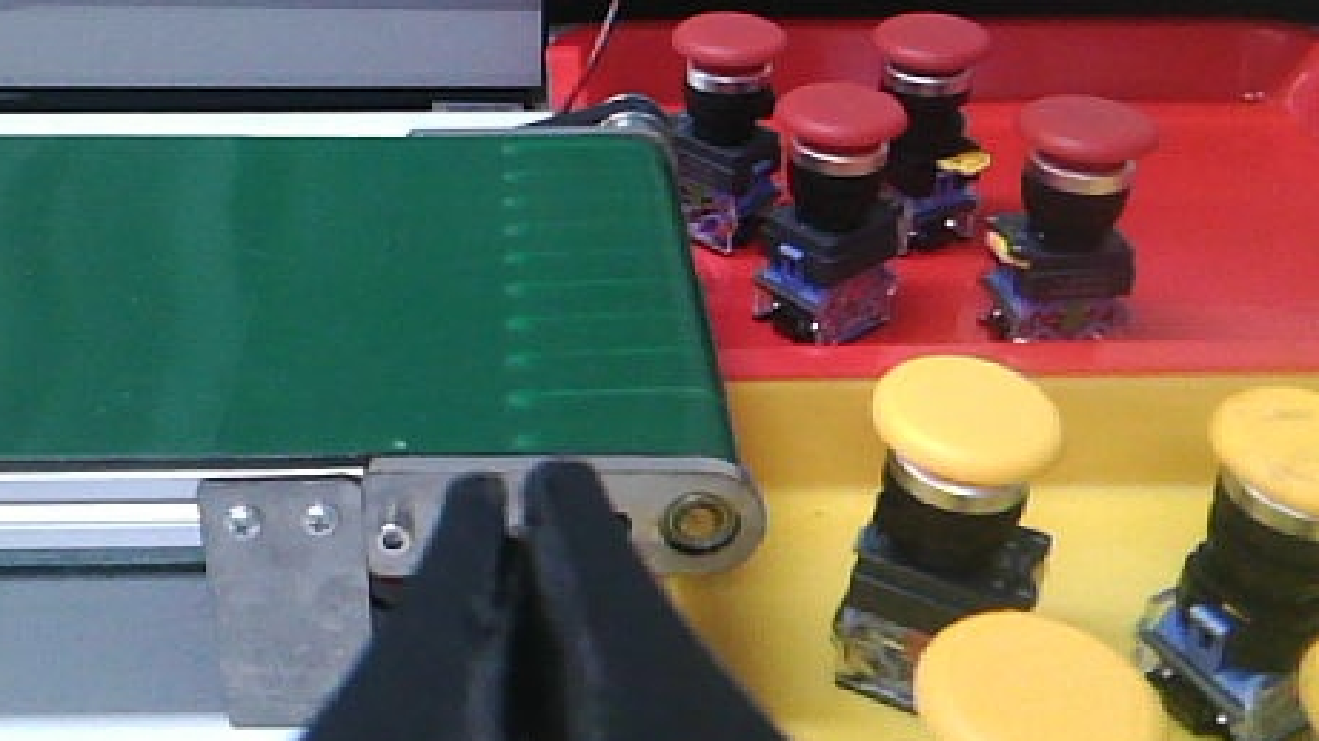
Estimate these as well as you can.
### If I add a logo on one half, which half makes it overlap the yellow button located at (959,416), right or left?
Right

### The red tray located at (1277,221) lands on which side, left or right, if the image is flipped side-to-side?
Left

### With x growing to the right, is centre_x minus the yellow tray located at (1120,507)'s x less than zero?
Yes

